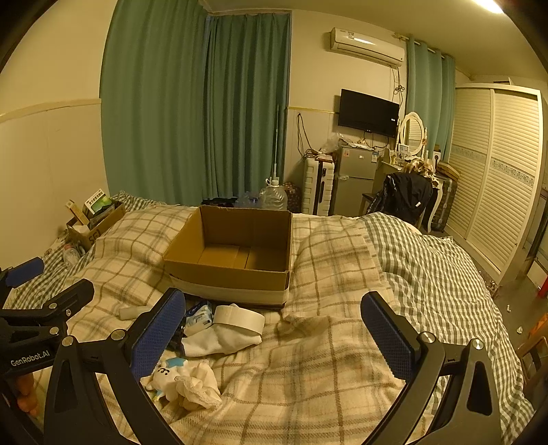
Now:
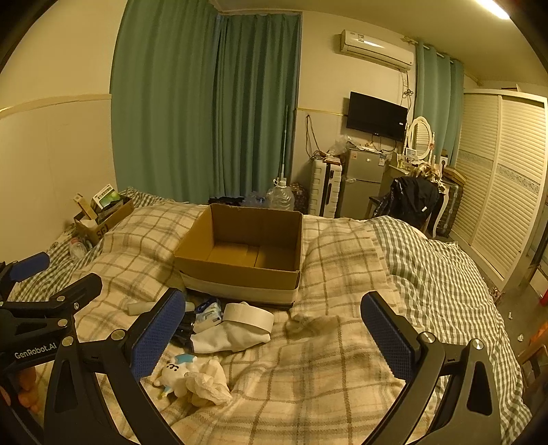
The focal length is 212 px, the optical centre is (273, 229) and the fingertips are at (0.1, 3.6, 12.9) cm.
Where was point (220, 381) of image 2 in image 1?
[210, 384]
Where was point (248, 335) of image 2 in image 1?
[239, 337]
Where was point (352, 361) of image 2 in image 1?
[343, 362]
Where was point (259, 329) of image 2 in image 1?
[249, 331]
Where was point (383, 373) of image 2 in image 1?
[376, 374]
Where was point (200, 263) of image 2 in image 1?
[190, 266]
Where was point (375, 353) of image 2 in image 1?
[367, 354]
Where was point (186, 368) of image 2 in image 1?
[176, 372]
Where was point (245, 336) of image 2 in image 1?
[236, 338]
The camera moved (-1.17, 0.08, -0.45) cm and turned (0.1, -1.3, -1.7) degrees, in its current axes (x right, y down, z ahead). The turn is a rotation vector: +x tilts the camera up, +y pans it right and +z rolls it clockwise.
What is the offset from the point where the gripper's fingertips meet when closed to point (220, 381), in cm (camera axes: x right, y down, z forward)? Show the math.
Same point in image 1: (210, 384)
Lens distortion: too large to triangulate
Estimated depth ≈ 20.0 cm
Right of the camera ≈ -6.4 cm
Down from the camera ≈ 18.2 cm
Offset = (right, down, depth) − fingertips = (-6.4, 18.2, 20.0) − (0.1, 3.6, 12.9) = (-6.5, 14.6, 7.1) cm
Between the fingers? no
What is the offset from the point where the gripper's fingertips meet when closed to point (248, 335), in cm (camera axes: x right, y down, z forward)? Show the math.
Same point in image 1: (239, 337)
Lens distortion: too large to triangulate
Estimated depth ≈ 28.9 cm
Right of the camera ≈ -3.8 cm
Down from the camera ≈ 15.9 cm
Offset = (right, down, depth) − fingertips = (-3.8, 15.9, 28.9) − (0.1, 3.6, 12.9) = (-3.9, 12.3, 16.0) cm
Between the fingers? no
